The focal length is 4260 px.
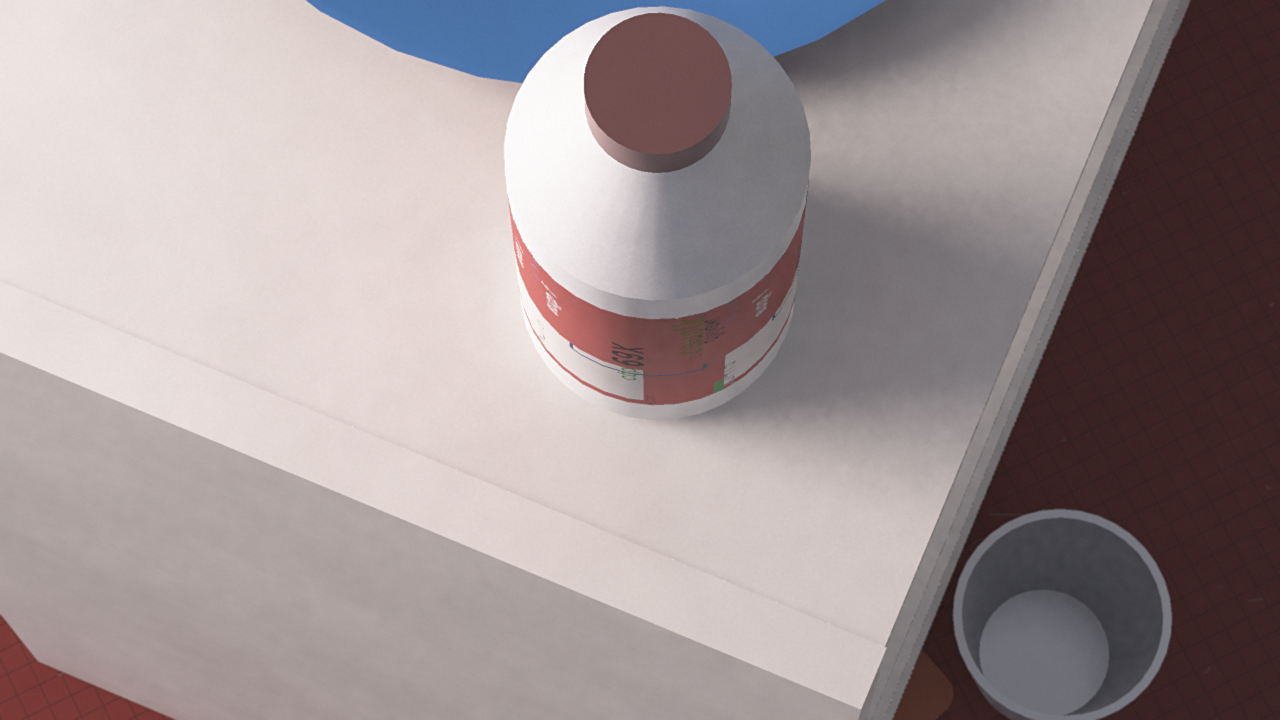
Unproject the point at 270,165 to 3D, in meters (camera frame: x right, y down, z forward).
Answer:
(-0.088, -0.046, 1.018)

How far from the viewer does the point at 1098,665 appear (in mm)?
1576

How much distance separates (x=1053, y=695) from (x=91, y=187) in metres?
0.646

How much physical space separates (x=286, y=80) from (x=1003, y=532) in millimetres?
550

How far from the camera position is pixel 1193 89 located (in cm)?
163.5

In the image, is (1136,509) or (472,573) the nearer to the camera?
(472,573)

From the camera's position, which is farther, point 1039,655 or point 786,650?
point 1039,655

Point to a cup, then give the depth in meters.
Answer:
[1061, 617], 1.581 meters

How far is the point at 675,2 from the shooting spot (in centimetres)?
101.3

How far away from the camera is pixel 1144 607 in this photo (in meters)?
1.528

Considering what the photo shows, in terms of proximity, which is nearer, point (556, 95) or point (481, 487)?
point (556, 95)

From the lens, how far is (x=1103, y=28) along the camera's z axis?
1026 millimetres

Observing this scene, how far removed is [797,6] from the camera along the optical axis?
100.9 cm

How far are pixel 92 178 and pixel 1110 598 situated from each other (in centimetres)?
63.3

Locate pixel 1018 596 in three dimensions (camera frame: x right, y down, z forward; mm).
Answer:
(141, 88, 1583)

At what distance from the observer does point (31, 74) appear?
1024 mm

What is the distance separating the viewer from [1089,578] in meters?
1.560
